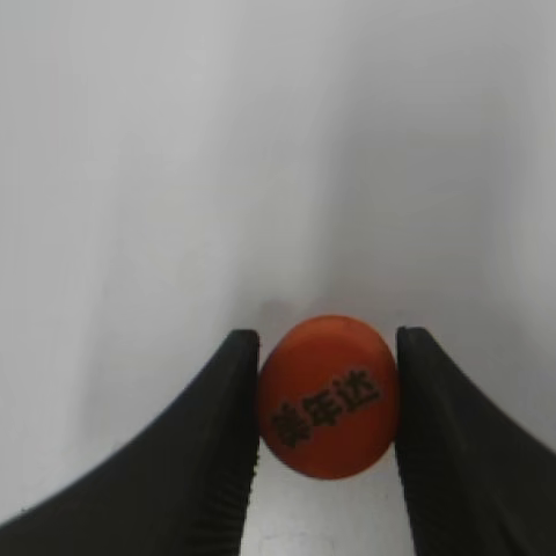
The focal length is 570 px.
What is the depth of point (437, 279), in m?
0.14
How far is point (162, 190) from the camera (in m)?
0.15
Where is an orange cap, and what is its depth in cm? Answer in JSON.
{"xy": [328, 394], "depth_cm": 11.0}
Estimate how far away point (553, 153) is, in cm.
14.6
